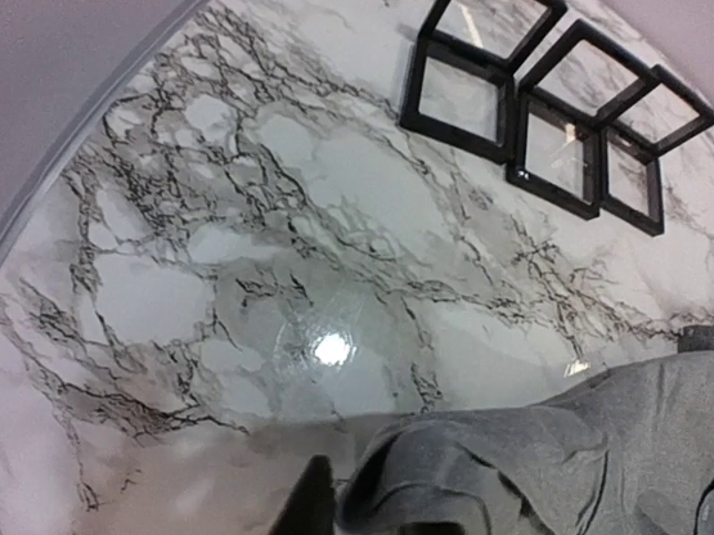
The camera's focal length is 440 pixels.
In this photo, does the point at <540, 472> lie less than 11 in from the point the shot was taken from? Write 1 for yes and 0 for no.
1
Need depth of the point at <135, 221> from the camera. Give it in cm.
18 cm
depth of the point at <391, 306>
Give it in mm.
208 mm
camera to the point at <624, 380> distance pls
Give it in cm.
21 cm
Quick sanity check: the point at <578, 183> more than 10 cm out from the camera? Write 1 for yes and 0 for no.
1
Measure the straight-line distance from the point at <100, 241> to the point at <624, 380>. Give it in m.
0.28 m
